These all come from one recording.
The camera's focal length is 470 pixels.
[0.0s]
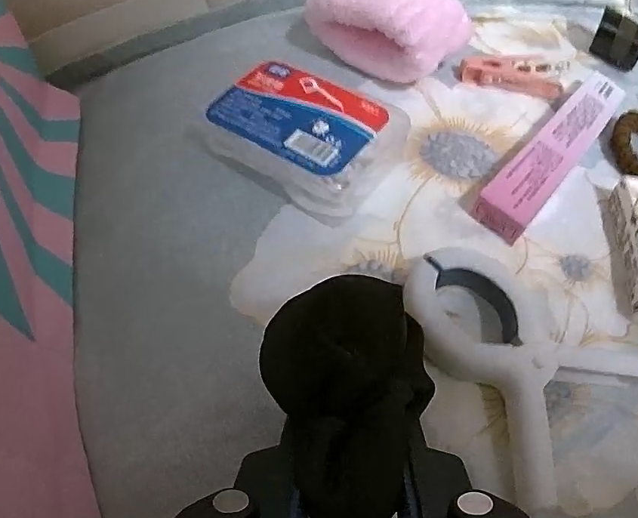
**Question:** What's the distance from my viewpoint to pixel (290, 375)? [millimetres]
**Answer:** 102 mm

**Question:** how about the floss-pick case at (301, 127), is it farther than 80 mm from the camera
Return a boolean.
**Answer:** True

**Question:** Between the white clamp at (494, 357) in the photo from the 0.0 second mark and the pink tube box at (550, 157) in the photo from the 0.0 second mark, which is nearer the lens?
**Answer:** The white clamp

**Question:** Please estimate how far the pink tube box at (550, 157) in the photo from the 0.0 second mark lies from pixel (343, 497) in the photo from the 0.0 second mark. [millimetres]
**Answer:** 159 mm

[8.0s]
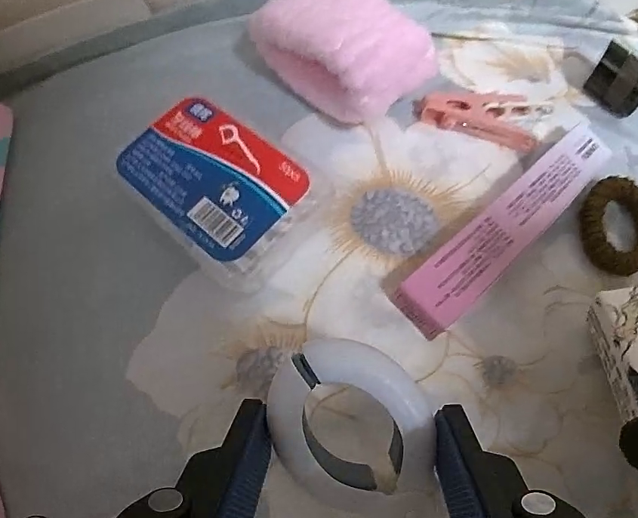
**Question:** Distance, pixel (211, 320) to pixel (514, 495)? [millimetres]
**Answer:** 123 mm

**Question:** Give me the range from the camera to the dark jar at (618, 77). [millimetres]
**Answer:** 201 mm

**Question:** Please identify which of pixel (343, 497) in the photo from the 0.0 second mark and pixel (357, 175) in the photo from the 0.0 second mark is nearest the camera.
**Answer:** Pixel (343, 497) in the photo from the 0.0 second mark

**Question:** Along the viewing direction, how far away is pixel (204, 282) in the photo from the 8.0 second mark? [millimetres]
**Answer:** 175 mm

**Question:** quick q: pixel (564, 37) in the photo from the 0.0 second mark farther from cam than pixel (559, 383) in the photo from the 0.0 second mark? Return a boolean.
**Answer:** True

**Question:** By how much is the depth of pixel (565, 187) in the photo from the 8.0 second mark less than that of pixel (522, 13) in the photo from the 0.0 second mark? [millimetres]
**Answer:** 29 mm

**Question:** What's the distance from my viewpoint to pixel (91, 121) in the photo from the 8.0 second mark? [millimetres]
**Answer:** 200 mm

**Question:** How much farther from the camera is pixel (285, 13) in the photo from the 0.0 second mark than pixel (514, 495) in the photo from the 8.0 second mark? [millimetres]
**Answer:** 123 mm

